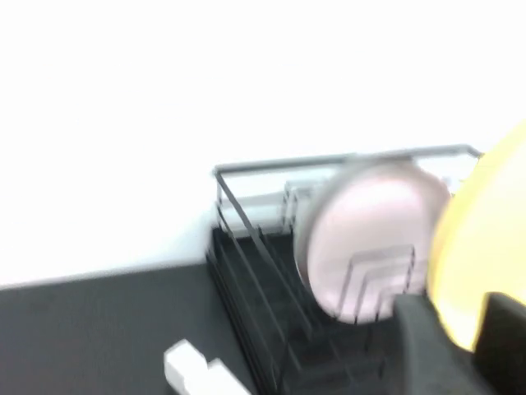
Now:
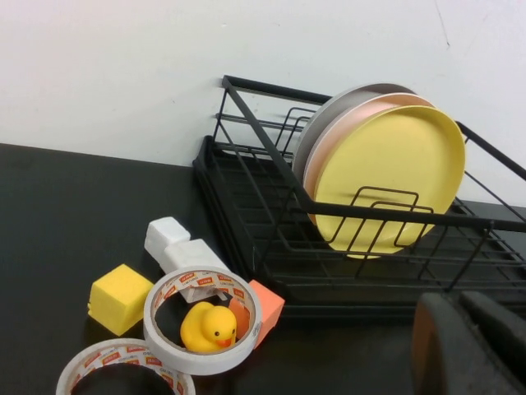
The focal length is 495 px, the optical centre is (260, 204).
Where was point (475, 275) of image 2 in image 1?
hidden
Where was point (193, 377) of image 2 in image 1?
out of view
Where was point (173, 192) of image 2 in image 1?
[187, 299]
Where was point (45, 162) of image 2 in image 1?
[60, 300]
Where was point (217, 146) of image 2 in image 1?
[224, 235]
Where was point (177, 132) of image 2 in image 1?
[181, 231]
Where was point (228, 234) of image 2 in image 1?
[247, 342]
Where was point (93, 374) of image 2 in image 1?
out of view
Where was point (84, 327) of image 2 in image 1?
out of view
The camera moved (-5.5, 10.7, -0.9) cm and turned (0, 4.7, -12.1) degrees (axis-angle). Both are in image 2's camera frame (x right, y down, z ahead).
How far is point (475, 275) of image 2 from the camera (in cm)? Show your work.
In image 1: hidden, so can't triangulate
Depth ≈ 66.1 cm
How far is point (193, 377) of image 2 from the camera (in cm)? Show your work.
In image 1: out of view, so can't triangulate
Depth ≈ 39.3 cm
